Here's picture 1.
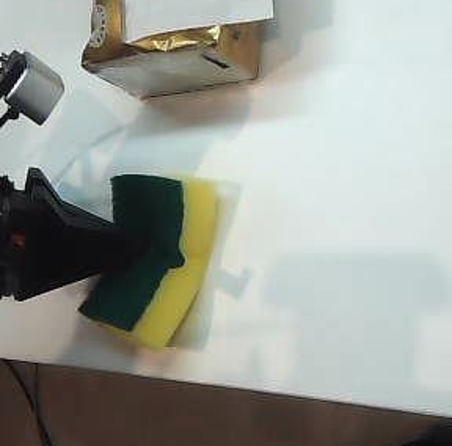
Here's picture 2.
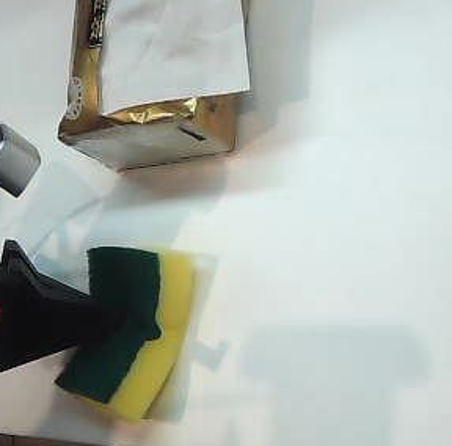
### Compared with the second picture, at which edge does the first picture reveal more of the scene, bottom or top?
Bottom.

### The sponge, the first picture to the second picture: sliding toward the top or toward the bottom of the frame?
Toward the bottom.

